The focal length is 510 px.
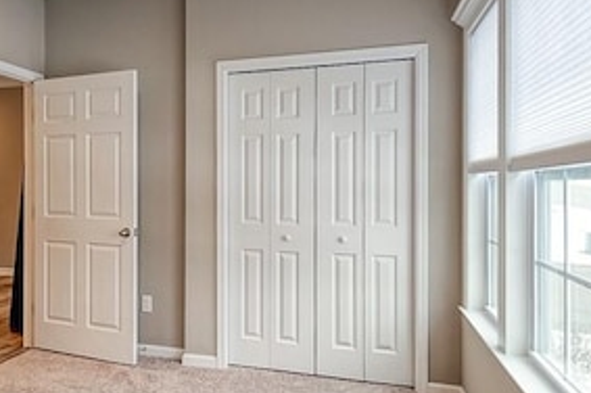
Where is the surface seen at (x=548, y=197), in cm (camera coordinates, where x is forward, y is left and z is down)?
(219, -90, 0)

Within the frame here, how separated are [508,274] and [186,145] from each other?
208 centimetres

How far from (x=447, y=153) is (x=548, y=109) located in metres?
1.34

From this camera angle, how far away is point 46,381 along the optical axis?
9.61 ft

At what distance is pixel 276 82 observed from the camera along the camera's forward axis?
133 inches

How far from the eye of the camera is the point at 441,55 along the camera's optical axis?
3.26 meters

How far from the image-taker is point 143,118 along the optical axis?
3576 millimetres

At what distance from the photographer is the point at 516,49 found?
226cm

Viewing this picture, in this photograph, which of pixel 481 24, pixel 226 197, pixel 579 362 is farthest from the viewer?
pixel 226 197

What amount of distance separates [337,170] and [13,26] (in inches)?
97.0

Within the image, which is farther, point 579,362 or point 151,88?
point 151,88

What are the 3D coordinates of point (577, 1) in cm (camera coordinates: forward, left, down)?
(167, -76, -56)

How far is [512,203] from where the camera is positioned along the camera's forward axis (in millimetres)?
2309

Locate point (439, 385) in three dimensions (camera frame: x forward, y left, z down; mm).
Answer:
(3252, -771, 1098)

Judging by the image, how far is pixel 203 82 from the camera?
344 cm

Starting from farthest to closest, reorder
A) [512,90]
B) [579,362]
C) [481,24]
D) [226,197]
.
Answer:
[226,197]
[481,24]
[512,90]
[579,362]

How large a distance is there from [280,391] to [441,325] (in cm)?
102

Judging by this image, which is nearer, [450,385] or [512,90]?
[512,90]

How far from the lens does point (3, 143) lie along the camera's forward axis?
19.7 ft

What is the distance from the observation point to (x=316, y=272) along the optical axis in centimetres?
337

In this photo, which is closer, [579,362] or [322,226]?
[579,362]

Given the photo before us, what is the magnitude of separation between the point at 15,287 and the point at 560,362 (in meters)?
3.86

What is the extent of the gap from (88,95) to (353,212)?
78.3 inches
